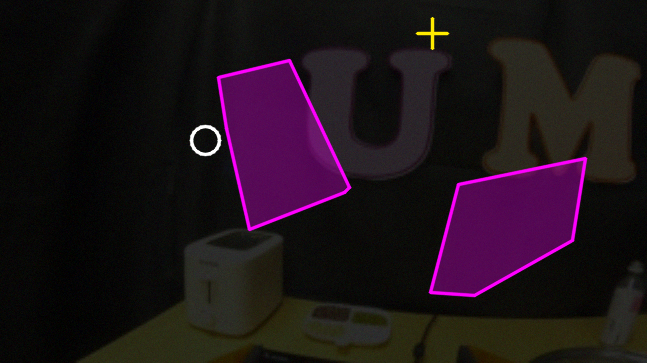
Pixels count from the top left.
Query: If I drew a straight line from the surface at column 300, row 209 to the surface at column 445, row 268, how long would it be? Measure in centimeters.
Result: around 31.5 cm
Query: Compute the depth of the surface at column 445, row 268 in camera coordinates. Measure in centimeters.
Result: around 69.3 cm
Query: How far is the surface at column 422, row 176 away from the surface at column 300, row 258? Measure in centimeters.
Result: around 31.1 cm
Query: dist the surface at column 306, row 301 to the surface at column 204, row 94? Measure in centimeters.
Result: around 54.3 cm
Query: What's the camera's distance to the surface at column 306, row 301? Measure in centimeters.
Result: around 75.4 cm
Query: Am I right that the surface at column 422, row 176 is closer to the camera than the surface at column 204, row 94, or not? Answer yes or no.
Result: yes
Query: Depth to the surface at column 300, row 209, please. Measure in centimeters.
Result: around 75.0 cm
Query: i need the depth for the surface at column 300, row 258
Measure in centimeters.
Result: around 76.7 cm
